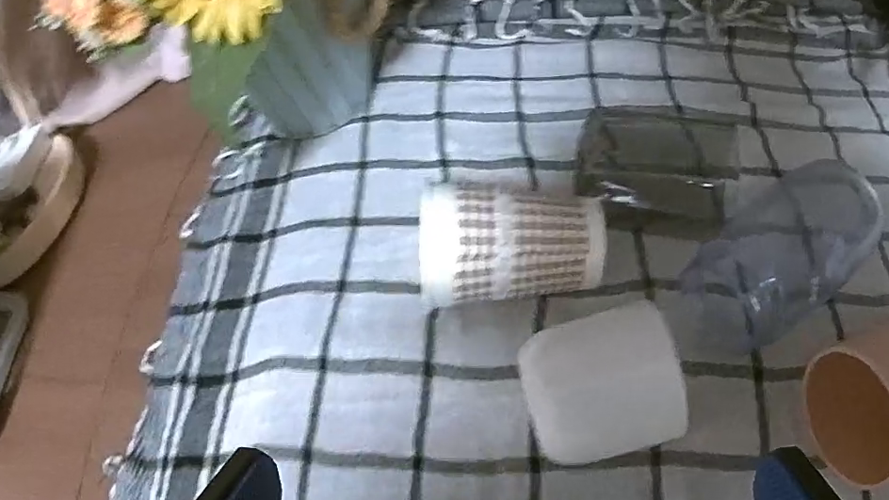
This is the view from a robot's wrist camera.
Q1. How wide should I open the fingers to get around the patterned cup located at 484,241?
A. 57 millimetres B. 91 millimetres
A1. A.

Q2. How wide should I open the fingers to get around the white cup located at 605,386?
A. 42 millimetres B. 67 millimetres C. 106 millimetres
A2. B.

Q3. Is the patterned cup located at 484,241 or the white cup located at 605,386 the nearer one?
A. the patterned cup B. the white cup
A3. B.

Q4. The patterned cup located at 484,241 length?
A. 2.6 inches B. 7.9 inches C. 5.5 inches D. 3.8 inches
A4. D.

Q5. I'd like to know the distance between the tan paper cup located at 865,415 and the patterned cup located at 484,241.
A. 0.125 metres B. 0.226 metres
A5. B.

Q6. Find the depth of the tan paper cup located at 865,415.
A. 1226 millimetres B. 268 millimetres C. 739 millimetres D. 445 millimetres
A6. B.

